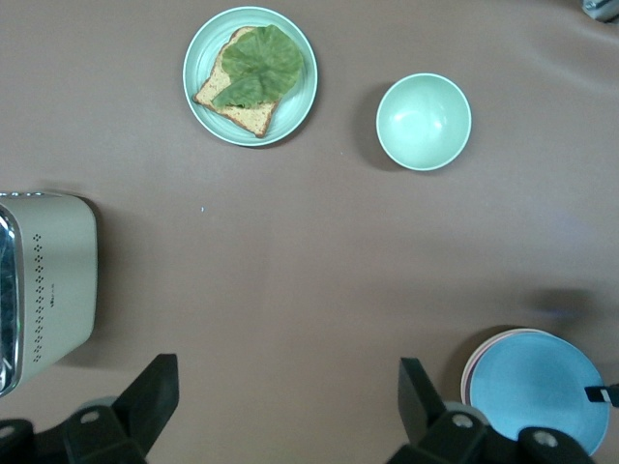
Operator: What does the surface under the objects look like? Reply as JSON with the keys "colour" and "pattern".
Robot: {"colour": "greyish brown", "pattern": "plain"}
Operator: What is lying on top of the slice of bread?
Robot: A green leaf, like lettuce
Operator: camera to the spot at pixel column 310, row 68 distance pls
Answer in centimetres. Round it.
Robot: 55cm
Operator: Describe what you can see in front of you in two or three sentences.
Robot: From above, I see a light green plate with a slice of bread and a green leaf at the top, with an empty light green bowl to its right. A pale toaster is partly in view at the left edge, and a stack of plates with a blue one on top is at the lower right. Black gripper parts show along the bottom.
Operator: Say the depth of the spot at pixel column 346, row 377. Answer in centimetres. Round it.
Robot: 63cm
Operator: For this image, determine the depth of the toaster at column 48, row 280. Answer in centimetres. Round it.
Robot: 48cm
Operator: What distance is the spot at pixel column 423, row 358 from the camera at? Answer in centimetres. Round it.
Robot: 62cm
